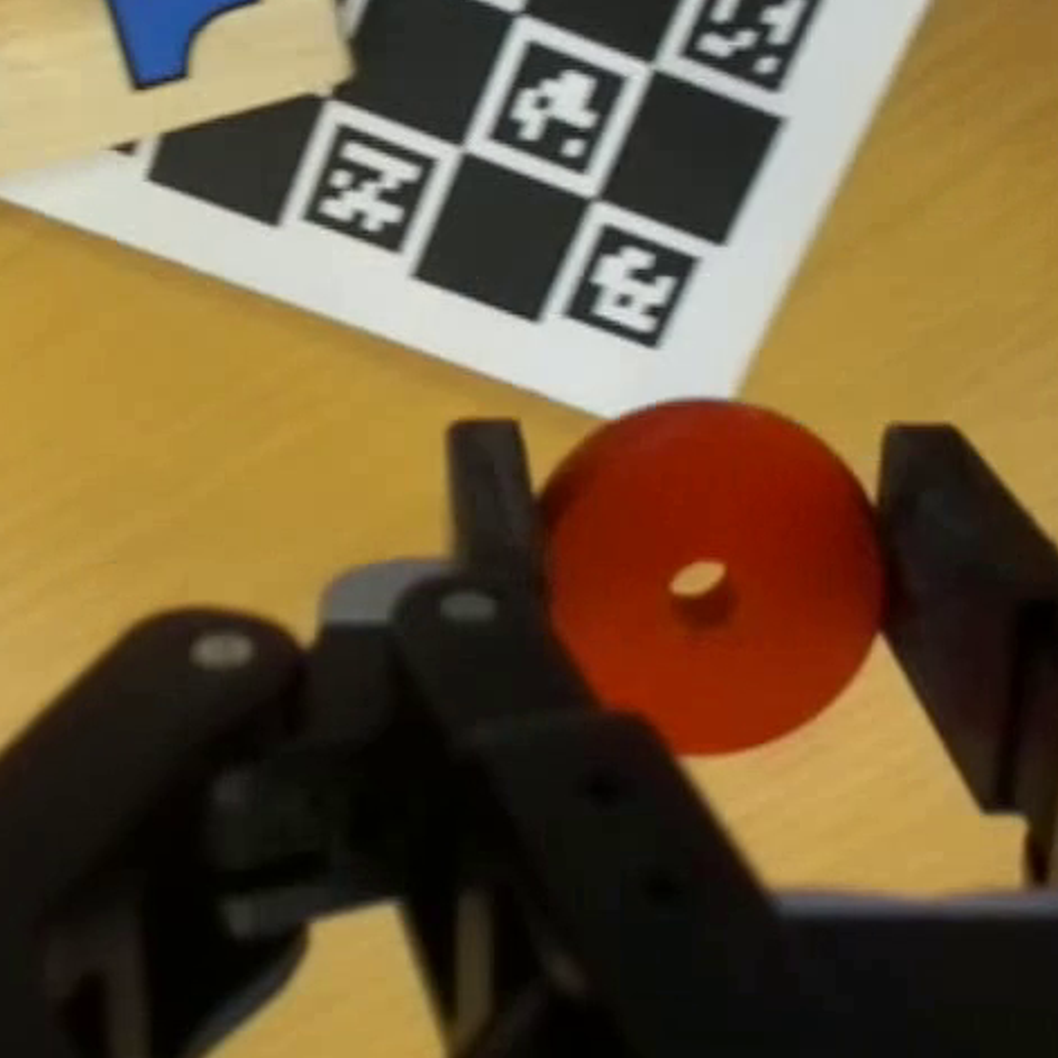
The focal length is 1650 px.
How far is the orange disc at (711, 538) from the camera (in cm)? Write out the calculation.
Physical size ≈ 3.6 cm
Opposite edges: (700, 403), (730, 752)
Size in pixels = √((730 − 700)² + (752 − 403)²) = 350 px
Depth = focal length × physical size / size in pixels = 1650 × 3.6 / 350 = 17.0 cm
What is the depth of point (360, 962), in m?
0.30
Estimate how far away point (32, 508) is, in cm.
26.2
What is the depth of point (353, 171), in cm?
22.9
